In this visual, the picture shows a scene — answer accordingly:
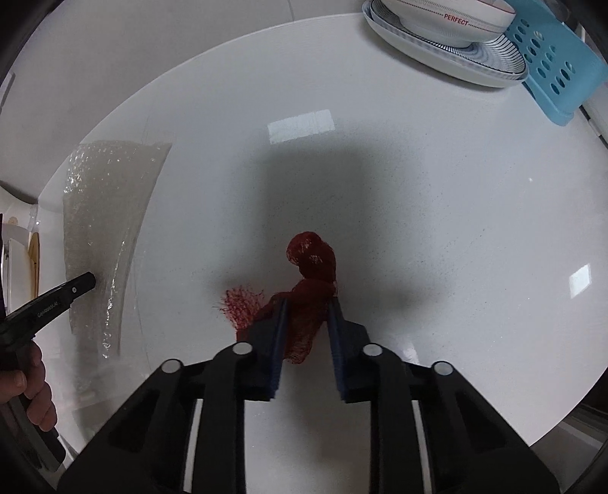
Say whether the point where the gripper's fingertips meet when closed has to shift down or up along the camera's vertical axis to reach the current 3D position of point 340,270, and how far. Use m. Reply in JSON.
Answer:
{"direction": "up", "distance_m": 0.023}

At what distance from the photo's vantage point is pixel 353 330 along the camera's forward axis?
0.293 feet

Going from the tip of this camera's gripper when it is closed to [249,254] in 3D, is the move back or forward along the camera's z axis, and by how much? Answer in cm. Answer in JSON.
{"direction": "forward", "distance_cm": 2.2}

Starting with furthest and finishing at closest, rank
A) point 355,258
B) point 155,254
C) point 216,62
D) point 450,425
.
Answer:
1. point 216,62
2. point 155,254
3. point 355,258
4. point 450,425

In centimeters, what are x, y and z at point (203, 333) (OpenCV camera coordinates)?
(-7.7, 6.1, 14.8)

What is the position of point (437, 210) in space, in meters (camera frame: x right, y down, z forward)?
(0.084, -0.025, 0.137)

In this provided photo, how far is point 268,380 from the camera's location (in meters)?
0.07

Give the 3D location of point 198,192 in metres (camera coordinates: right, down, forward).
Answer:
(-0.087, -0.043, 0.165)

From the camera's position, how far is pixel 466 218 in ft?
0.44

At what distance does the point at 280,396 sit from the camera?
0.13 metres

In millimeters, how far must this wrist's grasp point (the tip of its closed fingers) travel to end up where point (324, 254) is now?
35

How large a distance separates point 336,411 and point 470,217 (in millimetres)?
158

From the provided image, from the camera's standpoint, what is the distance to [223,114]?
0.18m

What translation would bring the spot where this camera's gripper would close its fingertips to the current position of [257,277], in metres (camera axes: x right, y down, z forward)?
(-0.035, -0.017, 0.019)

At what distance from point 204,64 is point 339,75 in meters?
0.18

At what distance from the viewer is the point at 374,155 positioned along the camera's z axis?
0.490ft

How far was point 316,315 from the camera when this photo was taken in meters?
0.12

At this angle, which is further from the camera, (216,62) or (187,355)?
(216,62)

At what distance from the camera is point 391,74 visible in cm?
16.0

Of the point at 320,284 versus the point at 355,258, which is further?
the point at 355,258

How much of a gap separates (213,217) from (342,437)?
0.18 m

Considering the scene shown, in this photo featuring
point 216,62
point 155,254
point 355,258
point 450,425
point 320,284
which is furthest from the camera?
point 216,62

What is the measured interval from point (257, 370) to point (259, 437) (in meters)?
0.12

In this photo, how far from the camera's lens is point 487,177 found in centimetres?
13.4

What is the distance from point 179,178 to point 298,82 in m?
0.13

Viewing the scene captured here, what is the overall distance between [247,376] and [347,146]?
0.492ft

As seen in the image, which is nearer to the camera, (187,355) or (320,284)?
(320,284)
